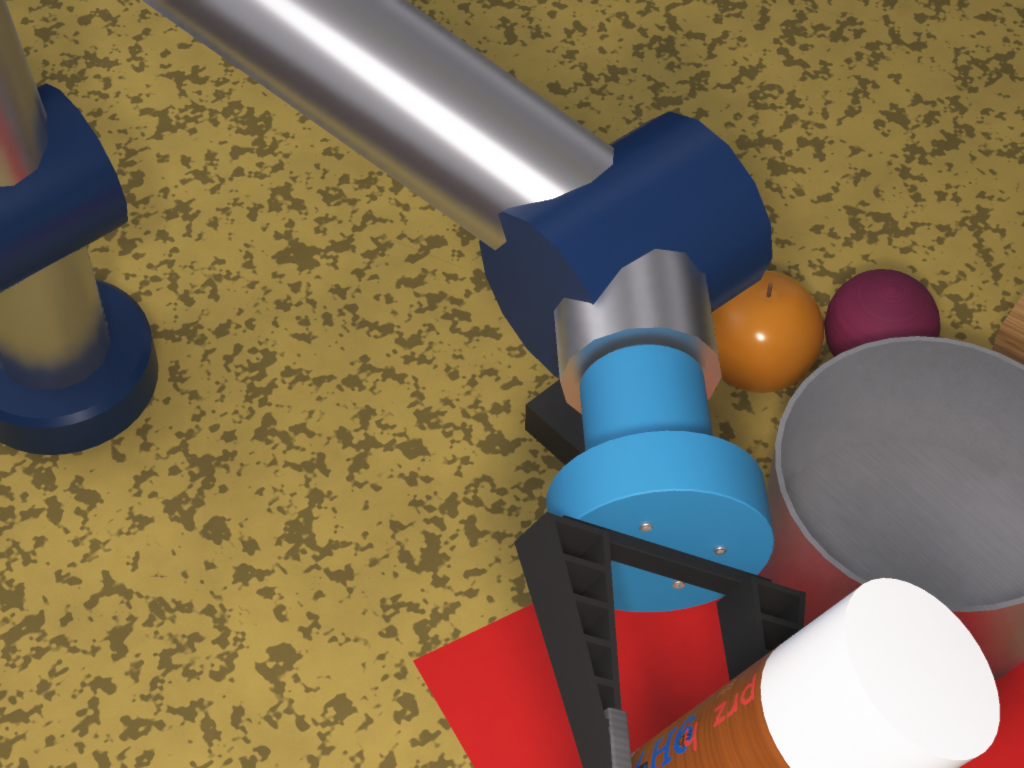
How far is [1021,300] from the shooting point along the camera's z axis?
1.057m

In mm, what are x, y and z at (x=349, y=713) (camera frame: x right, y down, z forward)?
(-85, 173, 977)

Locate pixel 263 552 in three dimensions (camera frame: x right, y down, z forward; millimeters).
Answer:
(-138, 94, 1034)

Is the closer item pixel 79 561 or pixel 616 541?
pixel 616 541

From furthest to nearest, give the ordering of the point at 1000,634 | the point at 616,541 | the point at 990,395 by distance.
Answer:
the point at 990,395, the point at 1000,634, the point at 616,541

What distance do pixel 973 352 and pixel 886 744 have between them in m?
0.503

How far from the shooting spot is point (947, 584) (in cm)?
102.2

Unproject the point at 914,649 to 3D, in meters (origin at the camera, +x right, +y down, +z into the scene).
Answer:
(0.121, 0.080, 0.559)

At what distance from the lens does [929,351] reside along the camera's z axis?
1013mm

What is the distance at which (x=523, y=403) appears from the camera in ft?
3.597

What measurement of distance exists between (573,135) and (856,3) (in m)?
0.599

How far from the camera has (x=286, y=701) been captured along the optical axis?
980 mm

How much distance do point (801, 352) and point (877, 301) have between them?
52 millimetres

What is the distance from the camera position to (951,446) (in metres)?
1.071

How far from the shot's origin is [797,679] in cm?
55.8

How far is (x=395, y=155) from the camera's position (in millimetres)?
767

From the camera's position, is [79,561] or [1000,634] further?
[79,561]

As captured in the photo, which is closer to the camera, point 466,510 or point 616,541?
point 616,541

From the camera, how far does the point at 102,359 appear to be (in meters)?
1.065

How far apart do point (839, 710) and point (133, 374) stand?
61.4 centimetres

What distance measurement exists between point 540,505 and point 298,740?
0.193 m

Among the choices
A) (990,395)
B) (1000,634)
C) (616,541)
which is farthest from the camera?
(990,395)

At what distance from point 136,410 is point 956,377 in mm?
465
